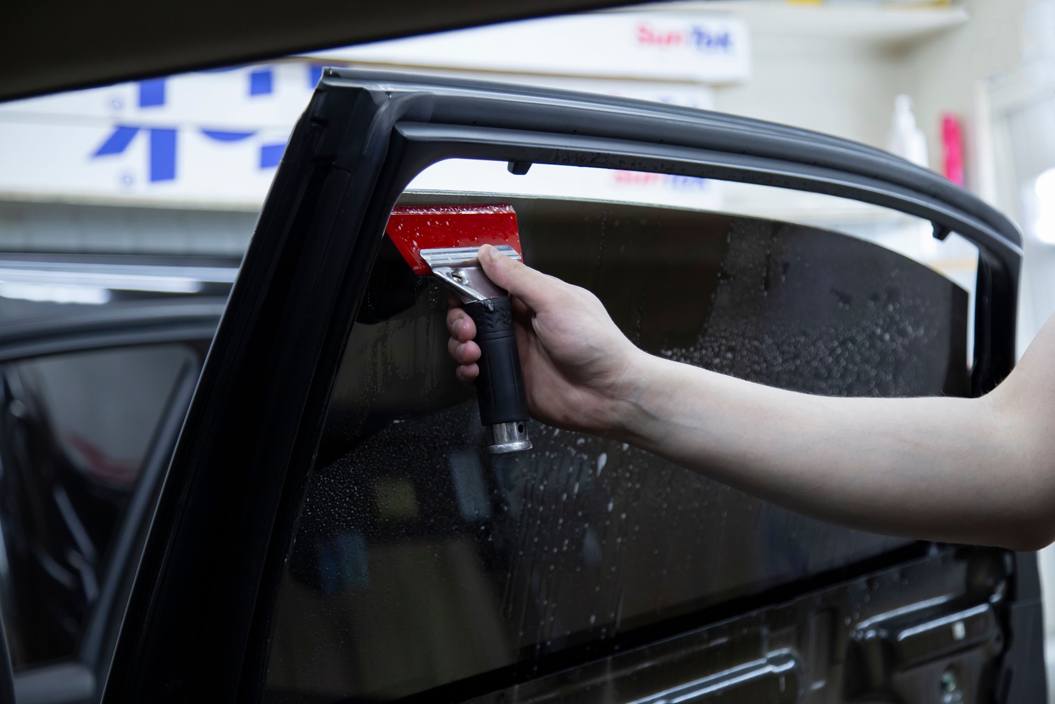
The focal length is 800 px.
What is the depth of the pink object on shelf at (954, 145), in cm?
259.0
